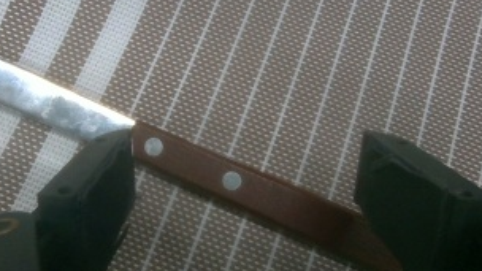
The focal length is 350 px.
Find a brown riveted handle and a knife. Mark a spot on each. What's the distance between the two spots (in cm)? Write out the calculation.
Brown riveted handle: pixel (313, 217), depth ≈ 11.2 cm
Knife: pixel (287, 206), depth ≈ 11.2 cm
Offset in the image plane ≈ 0.9 cm
Depth offset = 11.2 − 11.2 = 0.0 cm
Total distance = √(offset in the image plane² + depth offset²) = √(0.9² + 0.0²) = 0.9 cm
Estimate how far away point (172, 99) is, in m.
0.131
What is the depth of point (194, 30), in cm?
13.8
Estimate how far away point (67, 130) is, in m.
0.126
